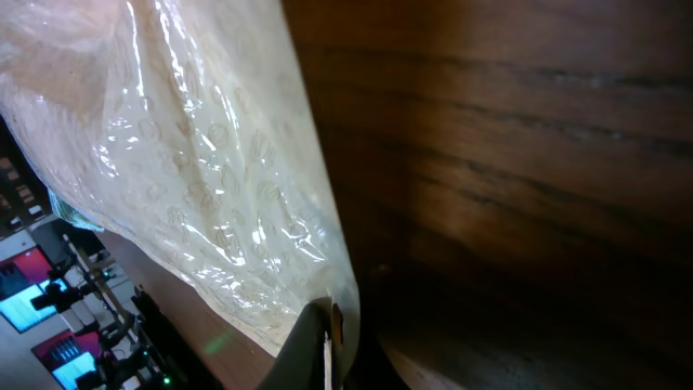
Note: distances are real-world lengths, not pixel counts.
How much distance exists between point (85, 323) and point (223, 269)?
2.618 metres

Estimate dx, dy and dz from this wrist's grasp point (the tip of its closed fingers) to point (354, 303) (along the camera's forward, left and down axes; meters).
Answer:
(-0.009, -0.003, -0.008)

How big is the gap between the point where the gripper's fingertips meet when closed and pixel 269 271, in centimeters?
2.8

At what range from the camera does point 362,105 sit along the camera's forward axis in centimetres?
6.3

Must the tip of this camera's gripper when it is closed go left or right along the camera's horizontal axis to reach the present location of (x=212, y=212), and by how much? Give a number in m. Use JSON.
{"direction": "left", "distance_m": 0.042}

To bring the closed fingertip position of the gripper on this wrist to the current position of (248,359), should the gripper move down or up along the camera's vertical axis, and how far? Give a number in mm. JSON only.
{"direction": "down", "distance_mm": 72}

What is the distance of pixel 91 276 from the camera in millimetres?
2121

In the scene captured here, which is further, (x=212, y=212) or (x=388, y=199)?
(x=212, y=212)

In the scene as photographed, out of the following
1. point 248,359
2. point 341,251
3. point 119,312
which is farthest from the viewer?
point 119,312

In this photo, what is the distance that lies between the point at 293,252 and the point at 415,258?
38mm

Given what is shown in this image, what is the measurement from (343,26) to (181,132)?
70 millimetres

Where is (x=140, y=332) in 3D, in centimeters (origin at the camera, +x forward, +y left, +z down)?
(45.6, 26.6, 18.2)

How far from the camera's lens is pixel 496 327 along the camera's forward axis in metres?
0.065

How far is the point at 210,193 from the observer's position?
4.31 inches

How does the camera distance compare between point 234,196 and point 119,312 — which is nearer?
point 234,196

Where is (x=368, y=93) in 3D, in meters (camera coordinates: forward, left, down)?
(0.060, -0.004, -0.017)

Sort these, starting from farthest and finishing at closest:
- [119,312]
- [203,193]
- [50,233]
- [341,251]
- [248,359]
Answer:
[50,233]
[119,312]
[248,359]
[203,193]
[341,251]

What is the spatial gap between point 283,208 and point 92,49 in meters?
0.124

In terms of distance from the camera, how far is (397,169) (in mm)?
64

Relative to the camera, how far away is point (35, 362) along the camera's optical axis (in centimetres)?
229.8

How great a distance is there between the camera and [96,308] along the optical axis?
214.7cm

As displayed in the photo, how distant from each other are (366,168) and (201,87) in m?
0.054

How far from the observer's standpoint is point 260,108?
8.2cm

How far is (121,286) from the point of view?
225.7 centimetres

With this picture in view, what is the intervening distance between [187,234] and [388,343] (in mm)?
80

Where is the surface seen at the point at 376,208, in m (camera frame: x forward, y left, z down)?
(0.073, -0.007, 0.003)

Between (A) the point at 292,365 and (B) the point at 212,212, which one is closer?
(A) the point at 292,365
